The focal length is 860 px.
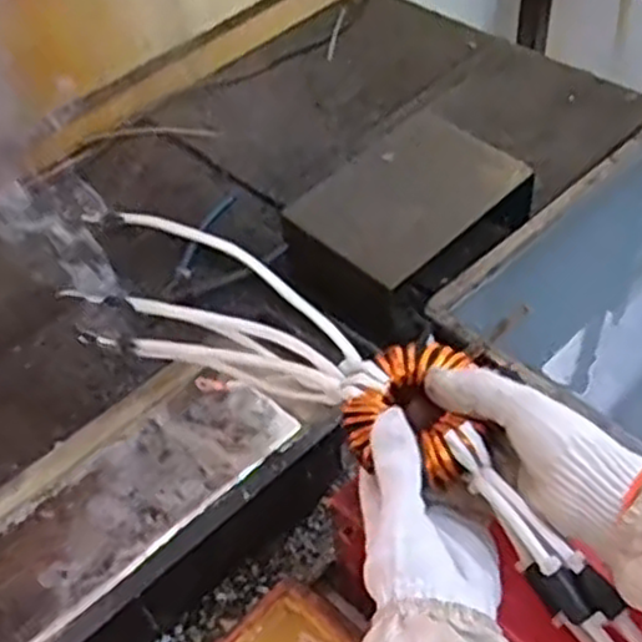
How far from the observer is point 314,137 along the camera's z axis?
3.427ft

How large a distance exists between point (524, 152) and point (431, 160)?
0.184 meters

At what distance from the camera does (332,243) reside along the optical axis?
80.7cm

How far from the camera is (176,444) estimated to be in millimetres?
638

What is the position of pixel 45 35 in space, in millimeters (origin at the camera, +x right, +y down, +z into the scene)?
(-282, -289, 962)

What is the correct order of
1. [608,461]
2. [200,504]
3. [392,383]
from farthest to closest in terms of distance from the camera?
[200,504] > [392,383] > [608,461]

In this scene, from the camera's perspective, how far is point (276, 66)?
3.793ft

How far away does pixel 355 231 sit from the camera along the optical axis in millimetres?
818

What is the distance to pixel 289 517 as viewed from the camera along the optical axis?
2.104 ft

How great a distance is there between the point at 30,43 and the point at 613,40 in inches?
34.65

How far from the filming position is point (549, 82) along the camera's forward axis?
42.38 inches

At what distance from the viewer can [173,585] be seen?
24.76 inches

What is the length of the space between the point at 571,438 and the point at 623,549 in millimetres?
66

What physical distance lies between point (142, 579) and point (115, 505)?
6.1 cm

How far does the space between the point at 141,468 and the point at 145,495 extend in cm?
2.3

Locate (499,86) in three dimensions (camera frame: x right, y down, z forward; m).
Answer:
(0.222, -0.285, 1.096)

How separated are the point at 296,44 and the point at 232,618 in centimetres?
79.5

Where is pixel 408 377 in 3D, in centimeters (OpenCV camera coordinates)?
(5.4, 3.5, 53.0)

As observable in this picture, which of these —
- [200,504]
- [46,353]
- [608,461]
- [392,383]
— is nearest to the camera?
[608,461]

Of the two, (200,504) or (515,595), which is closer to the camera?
(515,595)

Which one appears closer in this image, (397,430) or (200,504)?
(397,430)

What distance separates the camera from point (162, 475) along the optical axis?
0.618 meters

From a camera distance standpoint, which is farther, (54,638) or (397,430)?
(54,638)
